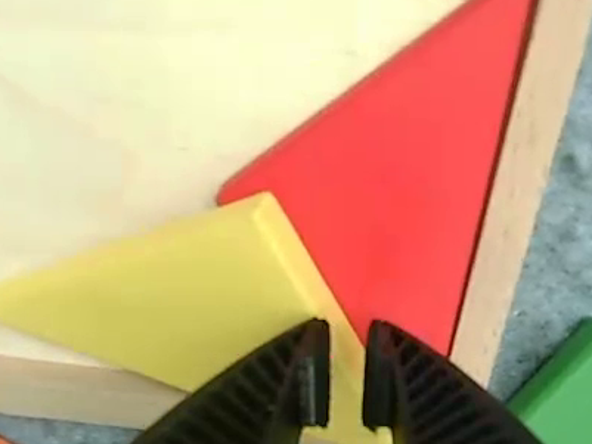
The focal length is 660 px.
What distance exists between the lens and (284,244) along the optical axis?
4.82 inches

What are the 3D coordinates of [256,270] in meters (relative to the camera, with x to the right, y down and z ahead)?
(-0.007, 0.009, 0.124)

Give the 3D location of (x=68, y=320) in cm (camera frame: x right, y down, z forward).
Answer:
(-4.6, 2.0, 14.3)

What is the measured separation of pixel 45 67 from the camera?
0.125 meters

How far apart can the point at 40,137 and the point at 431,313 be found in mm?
82

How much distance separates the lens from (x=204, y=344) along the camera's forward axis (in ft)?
0.446

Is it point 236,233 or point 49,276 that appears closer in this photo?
point 236,233

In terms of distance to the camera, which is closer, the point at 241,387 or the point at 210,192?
the point at 241,387

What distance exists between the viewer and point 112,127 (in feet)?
0.421

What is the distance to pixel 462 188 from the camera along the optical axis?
0.118 metres

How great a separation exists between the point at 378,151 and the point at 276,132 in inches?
0.79

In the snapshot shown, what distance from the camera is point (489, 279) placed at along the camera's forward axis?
12.7 centimetres

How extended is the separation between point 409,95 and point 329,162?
0.019 m

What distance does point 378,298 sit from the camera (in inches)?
5.16

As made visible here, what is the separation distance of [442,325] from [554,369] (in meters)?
0.028

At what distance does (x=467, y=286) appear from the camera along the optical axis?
129 mm

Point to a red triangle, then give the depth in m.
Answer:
(400, 183), 0.120 m

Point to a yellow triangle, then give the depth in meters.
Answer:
(166,303), 0.134 meters

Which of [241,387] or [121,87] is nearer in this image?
[241,387]

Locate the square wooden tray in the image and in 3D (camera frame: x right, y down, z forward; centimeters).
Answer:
(539,111), at (4.2, -1.9, 11.1)
